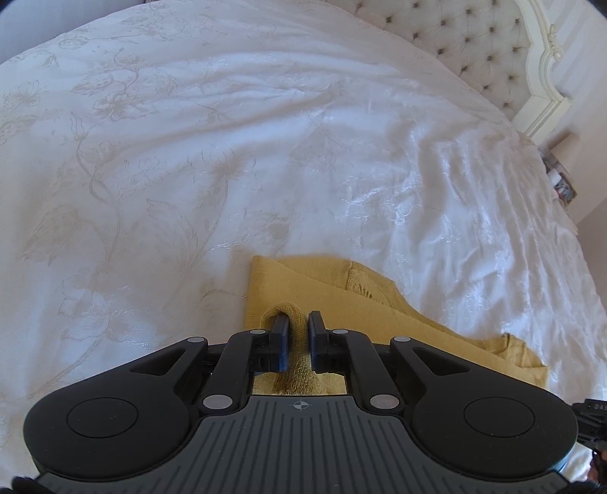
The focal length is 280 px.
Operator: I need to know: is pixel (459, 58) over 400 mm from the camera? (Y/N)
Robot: Y.
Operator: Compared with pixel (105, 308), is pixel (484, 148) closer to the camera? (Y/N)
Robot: N.
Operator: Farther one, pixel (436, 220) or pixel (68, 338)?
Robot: pixel (436, 220)
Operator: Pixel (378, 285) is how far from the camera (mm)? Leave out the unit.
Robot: 247
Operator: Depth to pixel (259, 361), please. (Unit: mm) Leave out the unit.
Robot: 100
